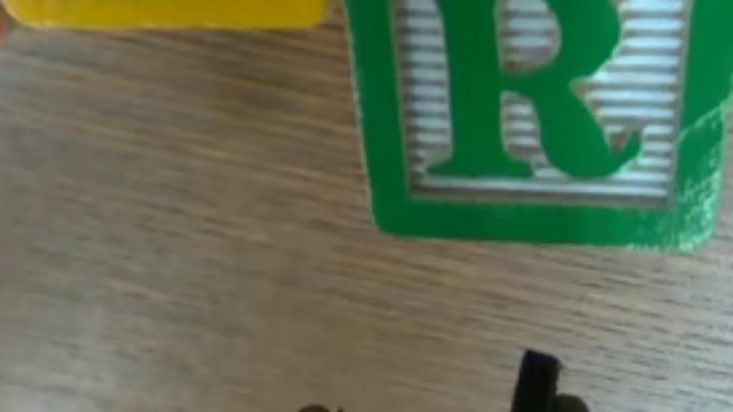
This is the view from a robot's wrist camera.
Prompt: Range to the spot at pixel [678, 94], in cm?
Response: 6.6 centimeters from the camera.

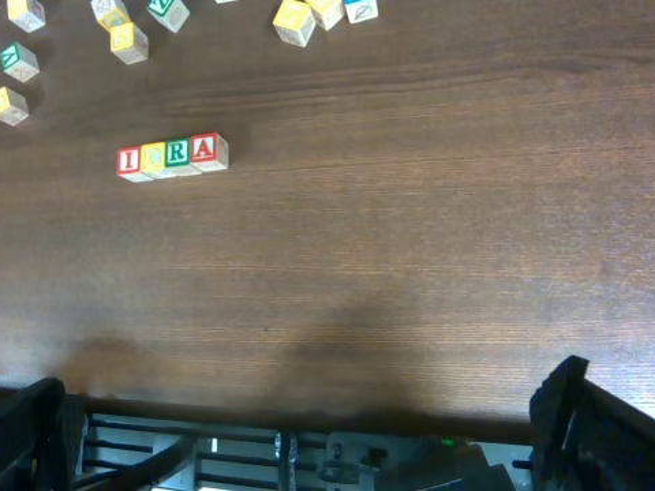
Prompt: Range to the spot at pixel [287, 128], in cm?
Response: 46.5 centimeters from the camera.

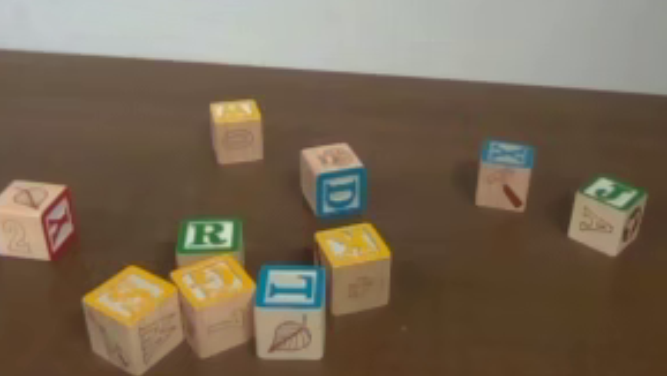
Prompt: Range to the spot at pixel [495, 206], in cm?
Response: 45.4 centimeters from the camera.

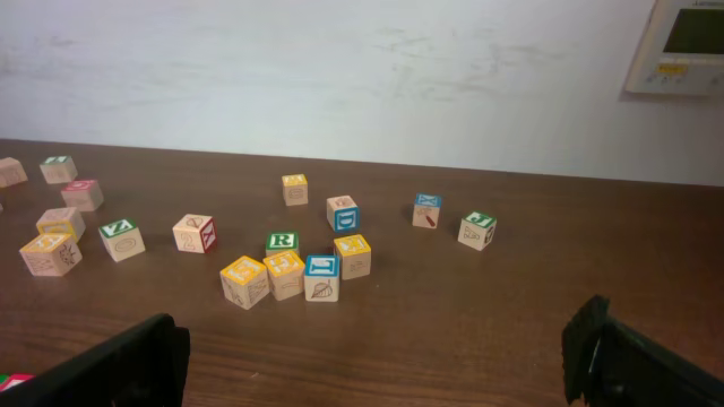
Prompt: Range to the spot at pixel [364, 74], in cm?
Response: 56.1 centimeters from the camera.

